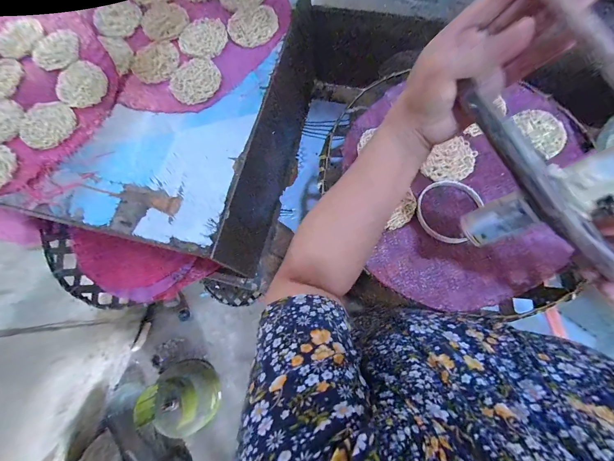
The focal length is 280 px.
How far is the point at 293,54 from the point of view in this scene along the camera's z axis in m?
0.65

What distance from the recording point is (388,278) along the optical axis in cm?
36.6

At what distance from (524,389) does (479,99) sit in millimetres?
233

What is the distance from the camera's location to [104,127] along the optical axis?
438 millimetres

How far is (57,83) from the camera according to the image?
1.469 ft

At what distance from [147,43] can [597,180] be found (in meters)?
0.62

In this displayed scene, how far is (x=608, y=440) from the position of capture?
0.18 meters

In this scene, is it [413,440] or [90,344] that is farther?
[90,344]

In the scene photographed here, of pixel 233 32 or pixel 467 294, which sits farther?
pixel 233 32

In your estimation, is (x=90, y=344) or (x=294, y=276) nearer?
(x=294, y=276)

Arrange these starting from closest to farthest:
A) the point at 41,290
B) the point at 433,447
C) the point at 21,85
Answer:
the point at 433,447 → the point at 21,85 → the point at 41,290

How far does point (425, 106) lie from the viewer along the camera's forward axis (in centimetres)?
22.6

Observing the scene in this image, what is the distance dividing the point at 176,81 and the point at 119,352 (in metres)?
1.23

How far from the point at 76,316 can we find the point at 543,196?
1.26 meters

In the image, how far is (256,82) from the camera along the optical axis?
43.9cm

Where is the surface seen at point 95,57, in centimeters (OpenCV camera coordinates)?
(-34.1, -27.8, 45.3)

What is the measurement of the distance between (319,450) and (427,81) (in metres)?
0.26

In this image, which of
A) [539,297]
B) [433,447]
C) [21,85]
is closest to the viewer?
[433,447]

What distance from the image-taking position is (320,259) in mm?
283

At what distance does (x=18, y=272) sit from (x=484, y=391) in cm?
107.4

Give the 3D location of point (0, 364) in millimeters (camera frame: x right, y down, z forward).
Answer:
(-849, 370, 778)

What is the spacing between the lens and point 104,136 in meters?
0.43

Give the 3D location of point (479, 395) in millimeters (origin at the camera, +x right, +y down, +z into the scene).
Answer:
(128, 121, 208)
